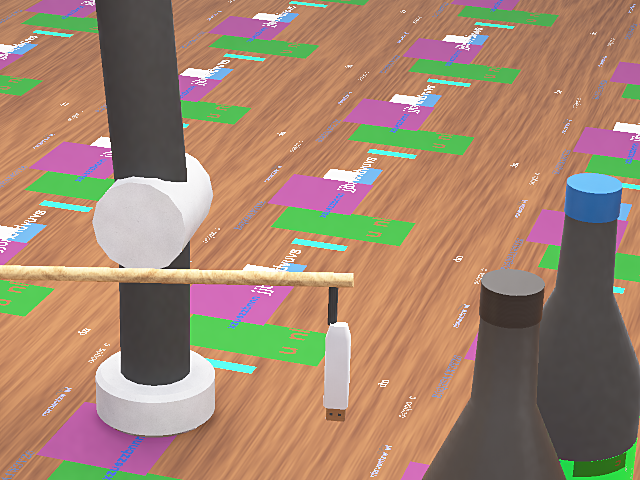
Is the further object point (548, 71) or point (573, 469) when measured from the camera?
point (548, 71)

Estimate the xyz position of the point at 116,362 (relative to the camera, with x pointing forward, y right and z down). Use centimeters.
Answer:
(131.2, -15.2, 9.2)

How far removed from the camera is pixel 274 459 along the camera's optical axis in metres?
1.257

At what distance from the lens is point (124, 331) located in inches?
50.18

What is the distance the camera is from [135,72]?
1.187 m

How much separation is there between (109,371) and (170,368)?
0.051 m

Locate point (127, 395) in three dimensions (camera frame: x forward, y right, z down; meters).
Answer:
(1.269, -0.139, 0.113)

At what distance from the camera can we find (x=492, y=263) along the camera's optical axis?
62.40 inches

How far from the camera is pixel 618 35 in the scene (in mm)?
2259

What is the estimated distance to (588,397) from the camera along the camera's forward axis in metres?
0.958

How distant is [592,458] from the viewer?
97.2cm

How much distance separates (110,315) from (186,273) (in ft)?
2.458

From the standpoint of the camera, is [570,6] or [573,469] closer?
[573,469]

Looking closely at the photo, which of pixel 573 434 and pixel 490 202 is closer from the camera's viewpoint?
pixel 573 434

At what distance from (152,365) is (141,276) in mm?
553

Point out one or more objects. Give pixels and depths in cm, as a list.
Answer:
- bottle (589, 343): 95.8 cm

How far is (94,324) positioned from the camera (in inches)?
57.00

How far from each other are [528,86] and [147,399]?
92.1 cm
